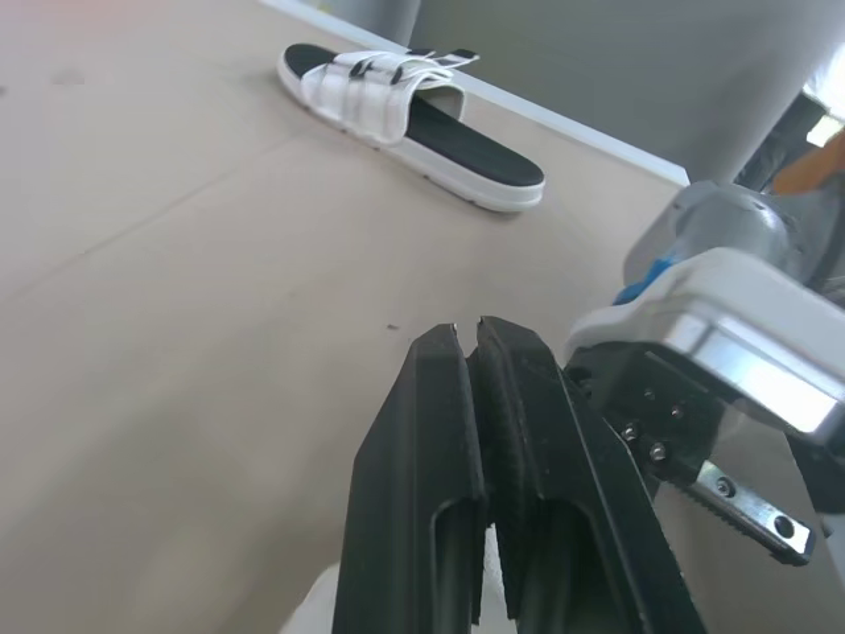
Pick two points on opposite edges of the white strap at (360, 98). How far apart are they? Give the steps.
Physical size ≈ 13.4 cm
Endpoints: (304, 98), (462, 98)
Size in the image = 462 − 304 = 158 px
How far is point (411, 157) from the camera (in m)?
0.402
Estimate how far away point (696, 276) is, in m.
0.121
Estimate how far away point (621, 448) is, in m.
0.063
